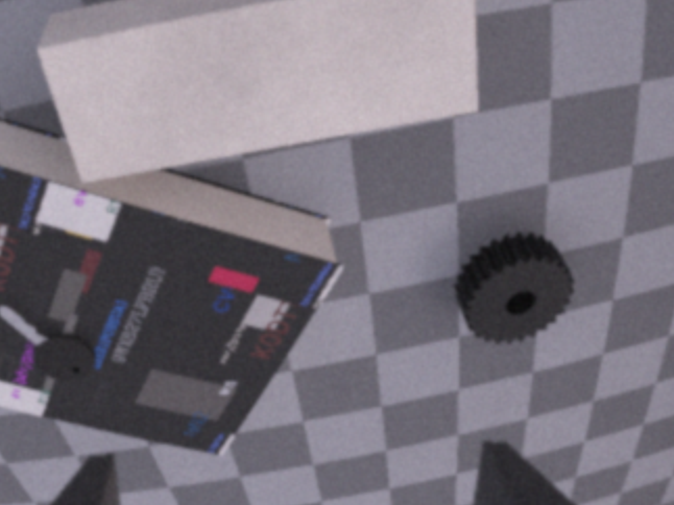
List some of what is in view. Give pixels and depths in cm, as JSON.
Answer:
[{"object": "book", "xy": [67, 261], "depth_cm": 28.4}, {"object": "gear", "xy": [508, 276], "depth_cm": 34.6}, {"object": "block", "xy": [263, 59], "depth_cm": 24.7}, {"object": "key", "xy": [55, 349], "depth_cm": 30.9}]

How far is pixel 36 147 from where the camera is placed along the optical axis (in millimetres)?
274

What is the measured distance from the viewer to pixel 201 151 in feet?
0.87

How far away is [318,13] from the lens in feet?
0.79

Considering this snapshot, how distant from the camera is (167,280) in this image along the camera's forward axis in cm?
29.8
